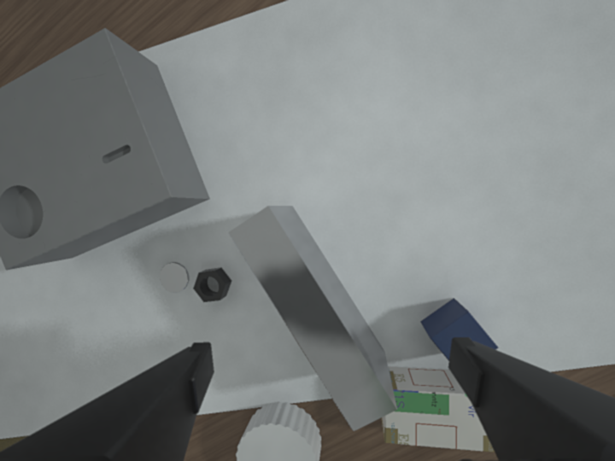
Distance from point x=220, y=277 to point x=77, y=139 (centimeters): 10.7
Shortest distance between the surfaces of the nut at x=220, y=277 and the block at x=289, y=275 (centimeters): 3.7
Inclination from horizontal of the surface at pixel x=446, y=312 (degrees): 90
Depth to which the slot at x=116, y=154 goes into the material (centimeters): 0.5
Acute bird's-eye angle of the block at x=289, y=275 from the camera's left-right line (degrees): 57
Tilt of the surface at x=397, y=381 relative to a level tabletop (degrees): 90
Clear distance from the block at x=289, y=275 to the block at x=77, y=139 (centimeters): 3.9
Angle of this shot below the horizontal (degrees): 80
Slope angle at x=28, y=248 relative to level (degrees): 0
